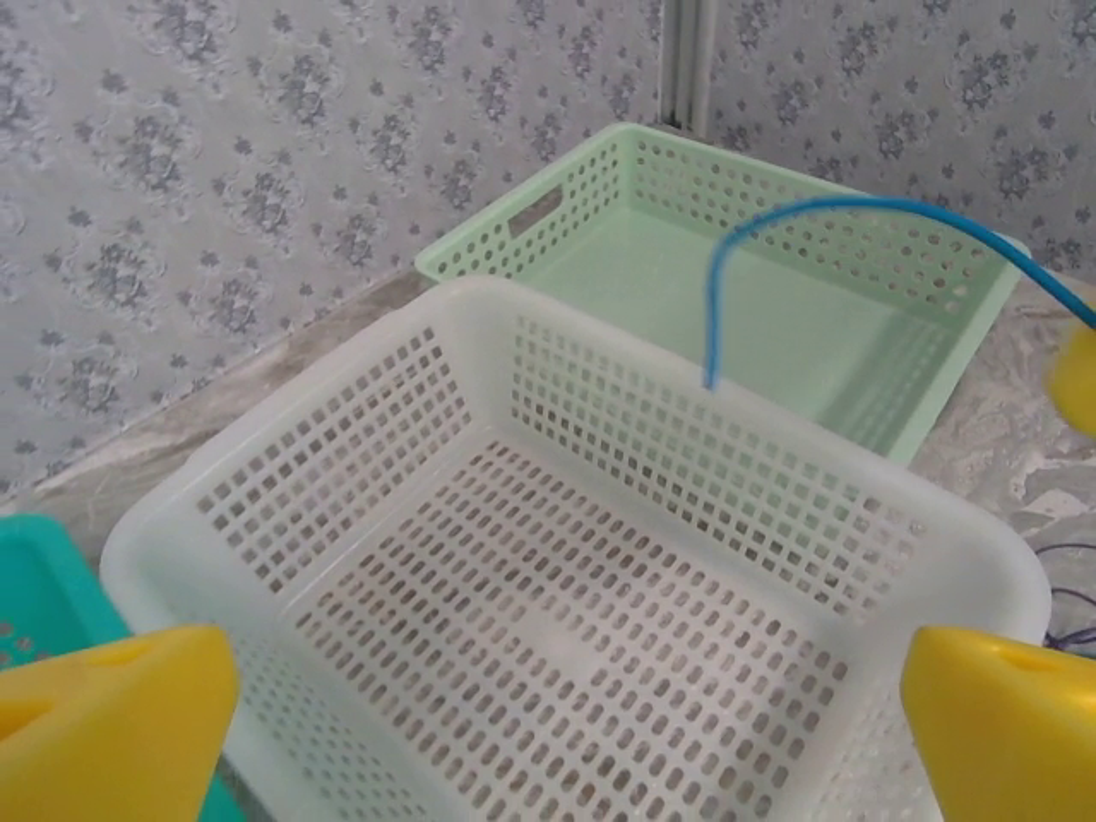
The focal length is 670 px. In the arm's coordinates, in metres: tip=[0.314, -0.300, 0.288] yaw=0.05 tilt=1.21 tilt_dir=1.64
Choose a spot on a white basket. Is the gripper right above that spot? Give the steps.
White basket: pixel (523, 574)
Where the gripper would land: below the picture
Error right in the picture ≈ -0.042 m
Error up in the picture ≈ 0.161 m
Picture right, in the arm's axes = (cos(yaw), sin(yaw)) = (cos(0.05), sin(0.05)) = (0.999, 0.050)
Picture up, in the arm's axes = (-sin(yaw), cos(yaw)) = (-0.050, 0.999)
Move = error right * picture right + error up * picture up = -0.042 * (0.999, 0.050) + 0.161 * (-0.050, 0.999) = (-0.050, 0.159) m
New position = tip + move = (0.314, -0.300) + (-0.050, 0.159) = (0.264, -0.141) m
Length of the move = sqrt((-0.050)^2 + 0.159^2) = 0.167 m
Lined up (within 0.02 m)? 0.167 >= 0.02, so no
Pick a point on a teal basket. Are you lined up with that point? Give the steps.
Teal basket: pixel (71, 598)
Where the gripper would land: below the picture
Error right in the picture ≈ -0.226 m
Error up in the picture ≈ 0.100 m
Picture right, in the arm's axes = (cos(yaw), sin(yaw)) = (cos(0.05), sin(0.05)) = (0.999, 0.050)
Picture up, in the arm's axes = (-sin(yaw), cos(yaw)) = (-0.050, 0.999)
Move = error right * picture right + error up * picture up = -0.226 * (0.999, 0.050) + 0.100 * (-0.050, 0.999) = (-0.231, 0.089) m
New position = tip + move = (0.314, -0.300) + (-0.231, 0.089) = (0.083, -0.211) m
Length of the move = sqrt((-0.231)^2 + 0.089^2) = 0.248 m
Lined up (within 0.02 m)? 0.248 >= 0.02, so no
